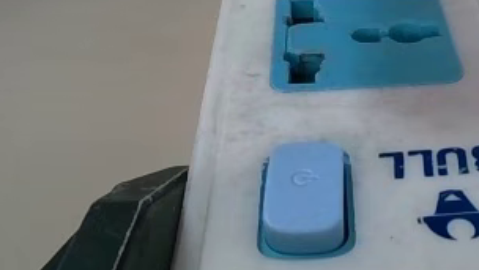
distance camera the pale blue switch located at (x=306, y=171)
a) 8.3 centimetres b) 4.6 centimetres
a
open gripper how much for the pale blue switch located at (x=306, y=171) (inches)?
0.4 inches
